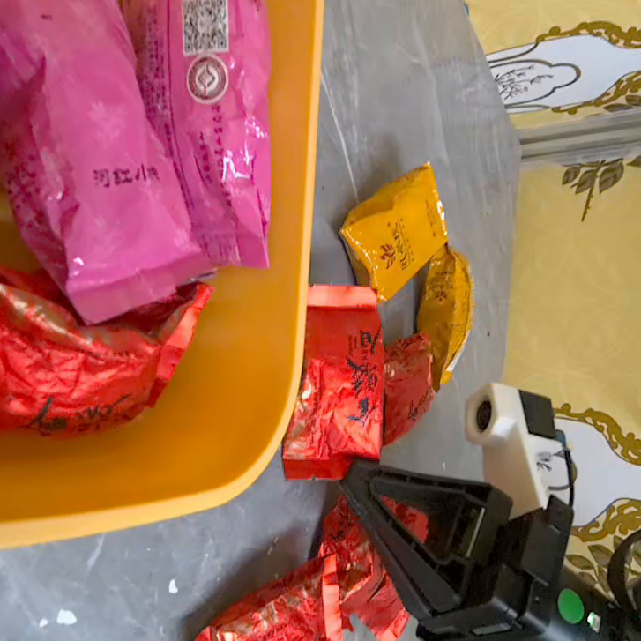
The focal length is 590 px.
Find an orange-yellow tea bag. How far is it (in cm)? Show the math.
Pixel: (396, 227)
Opposite edges: (374, 195), (425, 263)
Span in pixels = √((425 − 374)² + (263 − 195)²) = 85 px
Real span ≈ 5.8 cm
Distance from the camera = focal length × real span ÷ span in pixels = 590 × 5.8 ÷ 85 = 40.3 cm
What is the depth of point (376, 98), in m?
0.432
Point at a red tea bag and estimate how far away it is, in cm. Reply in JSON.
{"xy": [338, 410], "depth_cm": 32.2}
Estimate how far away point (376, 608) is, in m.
0.414
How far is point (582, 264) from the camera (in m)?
0.801
